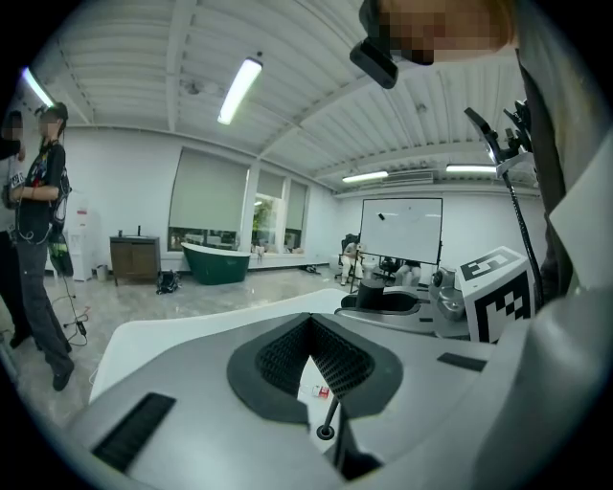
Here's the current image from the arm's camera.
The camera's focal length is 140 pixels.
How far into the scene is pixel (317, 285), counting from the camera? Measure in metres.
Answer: Depth: 2.994 metres.
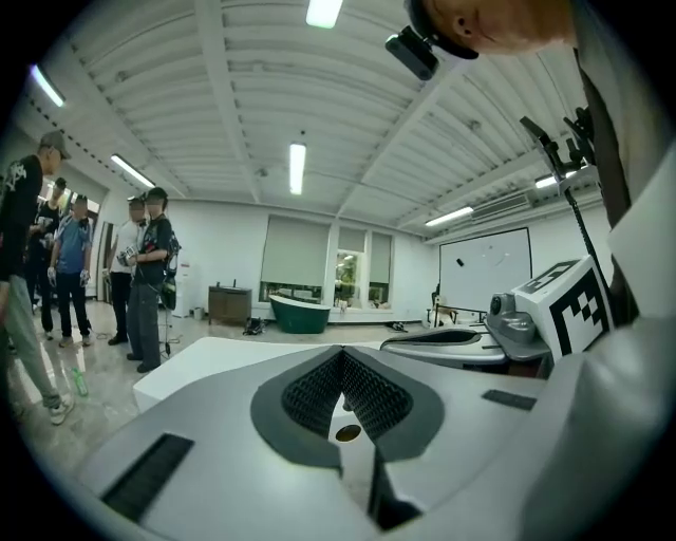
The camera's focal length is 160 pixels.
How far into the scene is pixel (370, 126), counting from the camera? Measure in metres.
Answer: Depth: 1.505 metres.
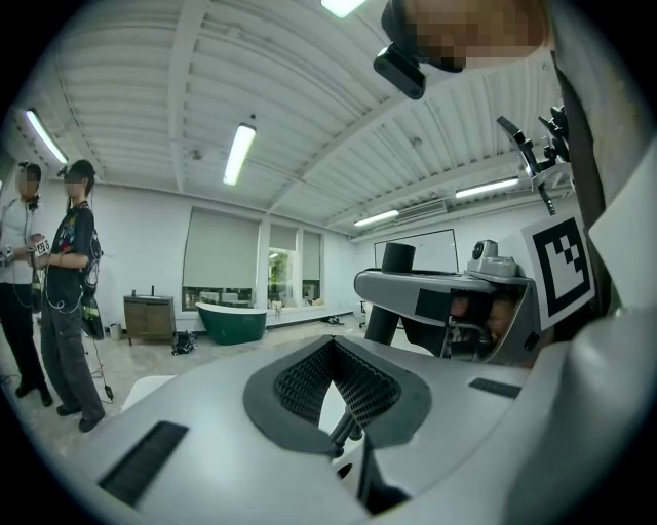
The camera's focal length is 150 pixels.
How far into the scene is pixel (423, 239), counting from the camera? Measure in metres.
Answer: Depth: 1.940 metres.
